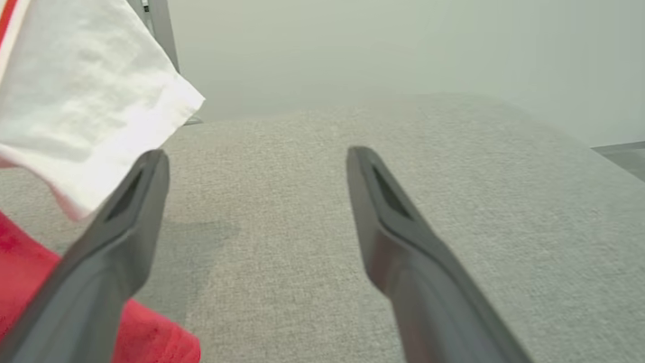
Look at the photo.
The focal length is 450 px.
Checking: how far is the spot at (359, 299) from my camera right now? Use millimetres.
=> 274
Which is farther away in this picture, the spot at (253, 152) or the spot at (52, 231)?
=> spot at (253, 152)
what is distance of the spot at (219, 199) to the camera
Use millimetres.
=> 346
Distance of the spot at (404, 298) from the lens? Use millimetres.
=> 82
